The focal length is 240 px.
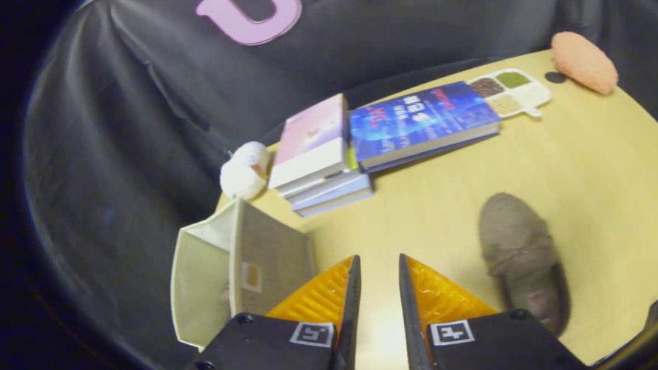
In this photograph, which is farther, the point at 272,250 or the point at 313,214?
the point at 313,214

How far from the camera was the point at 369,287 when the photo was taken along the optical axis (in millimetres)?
344

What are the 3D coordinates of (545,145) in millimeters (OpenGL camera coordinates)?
(370, 75, -293)

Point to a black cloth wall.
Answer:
(127, 100)

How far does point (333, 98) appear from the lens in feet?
1.820

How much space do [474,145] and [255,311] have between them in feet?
1.513

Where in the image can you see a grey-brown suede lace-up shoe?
[522,255]

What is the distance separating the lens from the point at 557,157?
0.268 meters

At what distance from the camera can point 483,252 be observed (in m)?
0.262

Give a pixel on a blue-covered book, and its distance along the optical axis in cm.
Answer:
[423, 118], 41.4 cm

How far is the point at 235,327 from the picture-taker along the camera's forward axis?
68 mm

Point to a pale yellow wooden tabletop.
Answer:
(600, 189)

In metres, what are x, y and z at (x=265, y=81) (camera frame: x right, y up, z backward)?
(-0.232, 0.387, -0.731)

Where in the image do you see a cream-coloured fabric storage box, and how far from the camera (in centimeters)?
[200, 277], 39.0 centimeters

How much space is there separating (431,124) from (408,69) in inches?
15.35

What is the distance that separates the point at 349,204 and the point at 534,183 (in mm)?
335

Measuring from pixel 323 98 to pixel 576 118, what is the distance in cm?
74.4

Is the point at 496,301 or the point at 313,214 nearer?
the point at 496,301

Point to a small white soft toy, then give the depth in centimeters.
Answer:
(245, 170), 61.2 centimeters

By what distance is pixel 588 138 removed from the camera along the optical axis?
234 millimetres

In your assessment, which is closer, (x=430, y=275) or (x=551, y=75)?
(x=430, y=275)

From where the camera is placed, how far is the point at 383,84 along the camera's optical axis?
0.714 meters

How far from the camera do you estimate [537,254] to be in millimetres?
184
